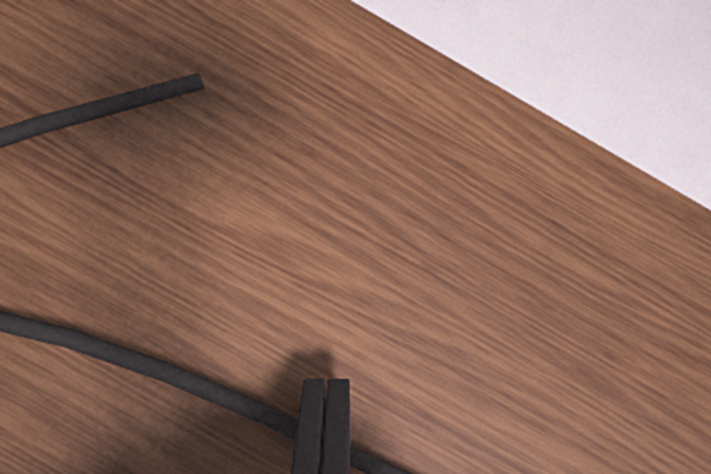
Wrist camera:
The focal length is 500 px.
Is point (669, 359) positioned less than 30 centimetres from the arm's fingertips? Answer: yes
How far would the fingers have to move in a straight line to touch point (522, 182) in cm? Round it. Digits only. Answer: 13
How far must I push the gripper forward so the fingertips line up with point (429, 78) in cm? Round it. Digits only. Answer: 11
Up or down in the image to point at point (429, 78)? Answer: up
is point (429, 78) on the gripper's right side Answer: yes
